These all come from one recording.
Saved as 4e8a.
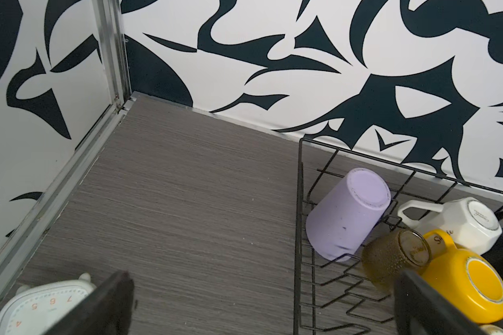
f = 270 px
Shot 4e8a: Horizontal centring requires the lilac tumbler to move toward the left.
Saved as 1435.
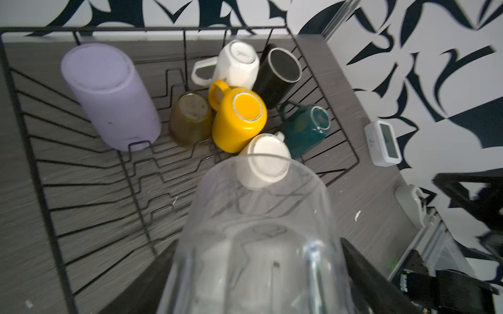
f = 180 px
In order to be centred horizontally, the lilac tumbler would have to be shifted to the right.
